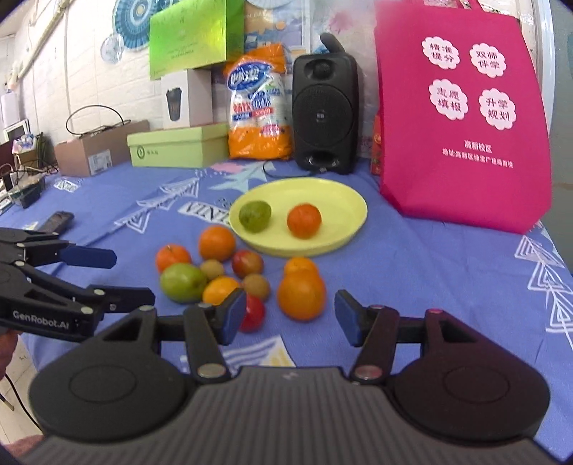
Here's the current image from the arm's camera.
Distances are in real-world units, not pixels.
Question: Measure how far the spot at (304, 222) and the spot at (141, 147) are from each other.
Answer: about 54.4 cm

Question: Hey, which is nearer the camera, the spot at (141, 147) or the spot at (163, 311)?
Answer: the spot at (163, 311)

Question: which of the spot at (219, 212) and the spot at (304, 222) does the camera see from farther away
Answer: the spot at (219, 212)

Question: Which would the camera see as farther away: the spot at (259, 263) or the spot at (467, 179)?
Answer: the spot at (467, 179)

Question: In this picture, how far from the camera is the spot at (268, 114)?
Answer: about 53.5 cm

